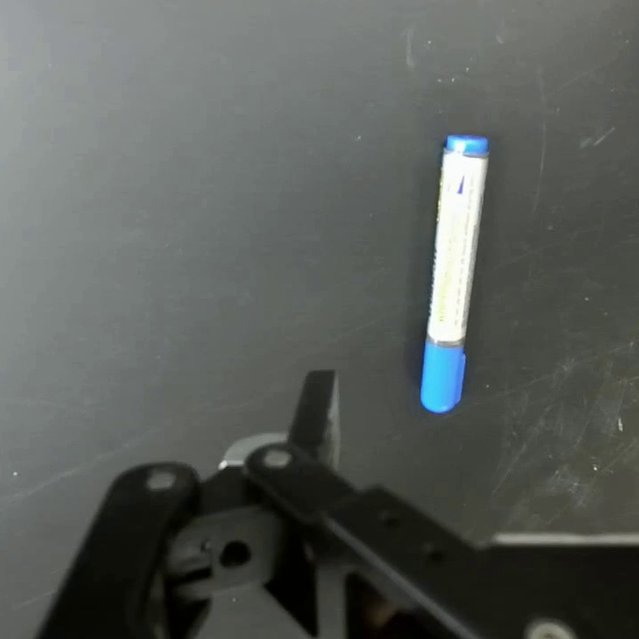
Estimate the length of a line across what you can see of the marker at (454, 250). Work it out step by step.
Real span ≈ 13.4 cm
Edges: (437, 412), (467, 136)
Apparent span = √((467 − 437)² + (412 − 136)²) = 278 px
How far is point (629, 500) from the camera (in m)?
0.397
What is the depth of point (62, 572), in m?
0.339
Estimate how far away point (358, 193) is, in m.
0.285
